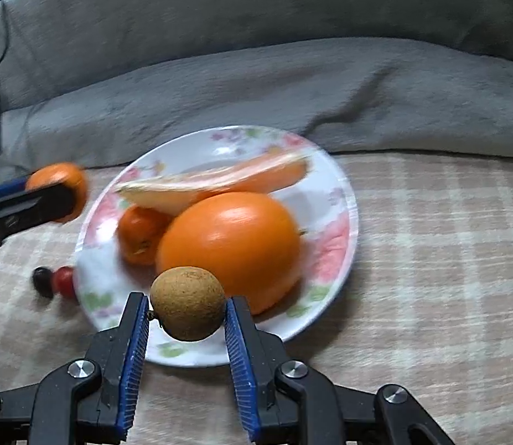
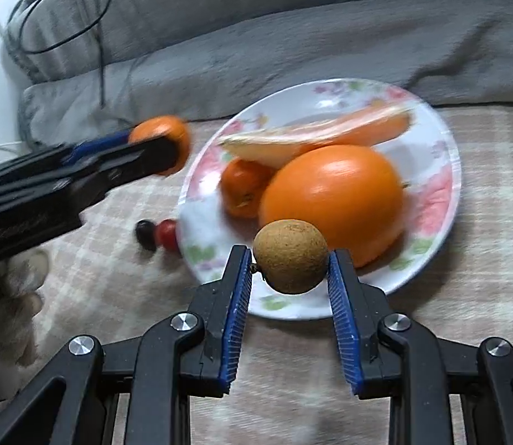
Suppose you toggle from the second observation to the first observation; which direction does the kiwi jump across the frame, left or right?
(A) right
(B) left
B

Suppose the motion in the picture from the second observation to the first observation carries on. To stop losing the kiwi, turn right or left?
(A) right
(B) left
B

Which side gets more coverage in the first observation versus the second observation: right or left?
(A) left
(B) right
B

